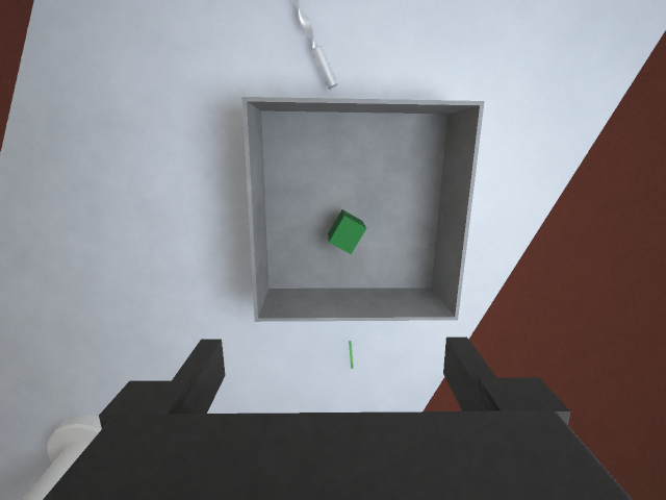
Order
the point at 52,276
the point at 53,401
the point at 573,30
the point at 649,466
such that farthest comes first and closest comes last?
the point at 649,466
the point at 53,401
the point at 52,276
the point at 573,30

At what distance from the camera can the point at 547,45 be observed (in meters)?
0.360

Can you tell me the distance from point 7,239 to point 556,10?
63.1 centimetres

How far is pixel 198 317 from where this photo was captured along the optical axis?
0.429 metres

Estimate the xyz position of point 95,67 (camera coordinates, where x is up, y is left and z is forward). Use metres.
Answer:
(0.182, 0.237, 0.350)

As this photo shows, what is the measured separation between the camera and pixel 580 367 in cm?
131.1

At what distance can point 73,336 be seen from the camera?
1.412 ft

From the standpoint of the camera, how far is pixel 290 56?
35.4 cm

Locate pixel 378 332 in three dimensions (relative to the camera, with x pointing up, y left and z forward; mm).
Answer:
(-105, -57, 444)

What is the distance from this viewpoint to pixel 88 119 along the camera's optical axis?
1.192 feet

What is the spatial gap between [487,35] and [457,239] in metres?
0.208

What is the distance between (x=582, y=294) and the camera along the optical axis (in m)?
1.227

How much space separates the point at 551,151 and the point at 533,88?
7.1cm

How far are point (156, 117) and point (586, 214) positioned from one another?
1.277 metres

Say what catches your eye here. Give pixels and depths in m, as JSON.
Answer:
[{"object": "block", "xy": [347, 231], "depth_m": 0.363}, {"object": "bin", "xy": [374, 184], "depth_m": 0.390}]

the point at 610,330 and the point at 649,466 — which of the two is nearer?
the point at 610,330

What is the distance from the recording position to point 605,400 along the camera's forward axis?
135.7 centimetres

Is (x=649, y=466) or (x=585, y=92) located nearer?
(x=585, y=92)
